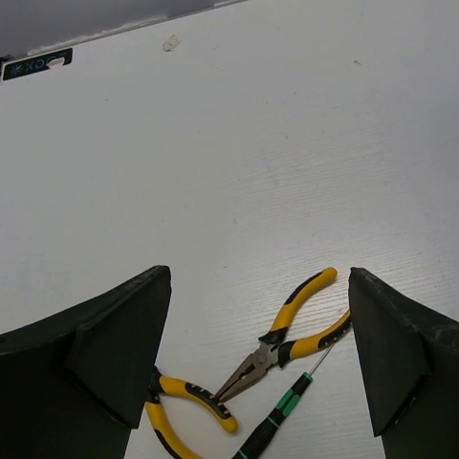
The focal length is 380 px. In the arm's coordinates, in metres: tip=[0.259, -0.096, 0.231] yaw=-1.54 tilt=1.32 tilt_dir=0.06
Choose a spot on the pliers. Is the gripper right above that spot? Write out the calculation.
Pliers: pixel (273, 353)
Going straight down, the gripper lands at: (290, 349)
Offset right in the image ≈ -0.017 m
Offset up in the image ≈ -0.003 m
Image right, in the arm's axes = (cos(yaw), sin(yaw)) = (cos(-1.54), sin(-1.54)) = (0.031, -1.000)
Image up, in the arm's axes = (-sin(yaw), cos(yaw)) = (1.000, 0.031)
Move = offset right × image right + offset up × image up = -0.017 × (0.031, -1.000) + (-0.003) × (1.000, 0.031) = (-0.004, 0.017) m
Goal = tip + move = (0.259, -0.096) + (-0.004, 0.017) = (0.255, -0.079) m
Distance to move = √((-0.004)² + 0.017²) = 0.017 m
Lined up (within 0.02 m)? 0.017 < 0.02, so yes
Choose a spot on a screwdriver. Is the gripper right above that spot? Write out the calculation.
Screwdriver: pixel (262, 435)
Going straight down, the gripper lands at: (290, 349)
Offset right in the image ≈ -0.025 m
Offset up in the image ≈ -0.070 m
Image right, in the arm's axes = (cos(yaw), sin(yaw)) = (cos(-1.54), sin(-1.54)) = (0.031, -1.000)
Image up, in the arm's axes = (-sin(yaw), cos(yaw)) = (1.000, 0.031)
Move = offset right × image right + offset up × image up = -0.025 × (0.031, -1.000) + (-0.070) × (1.000, 0.031) = (-0.071, 0.023) m
Goal = tip + move = (0.259, -0.096) + (-0.071, 0.023) = (0.188, -0.073) m
Distance to move = √((-0.071)² + 0.023²) = 0.075 m
Lined up (within 0.02 m)? 0.075 ≥ 0.02, so no
